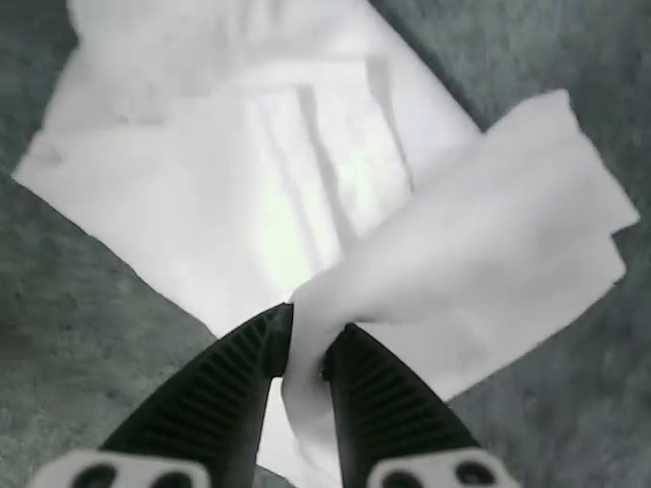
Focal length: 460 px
Q1. What distance is point (x=225, y=87) from the camera at? Answer in a sentence.
A1. The camera is separated from point (x=225, y=87) by 15.9 cm.

Q2. What's the camera's distance to point (x=118, y=268)? Answer in a sentence.
A2. Along the camera's viewing axis, point (x=118, y=268) is 18.6 cm out.

Q3. Distance of the white shirt at pixel (x=305, y=154) from the lens? Answer in a sentence.
A3. The camera depth at the white shirt at pixel (x=305, y=154) is 15.9 cm.

Q4. At what distance from the camera does point (x=338, y=208) appear? Answer in a sentence.
A4. In camera coordinates, point (x=338, y=208) has a depth of 16.2 cm.

Q5. Which is nearer in depth, point (x=106, y=468) or point (x=254, y=390)? Answer in a sentence.
A5. Weighing point (x=106, y=468) against point (x=254, y=390) for camera distance, the nearer is point (x=106, y=468).

Q6. How far into the scene is point (x=382, y=187), counting from the camera? Answer in a sentence.
A6. The distance between the lens and point (x=382, y=187) is 16.2 cm.

Q7. What's the range from the camera to point (x=83, y=105)? Answer in a sentence.
A7. Relative to the camera, point (x=83, y=105) sits at a depth of 16.3 cm.

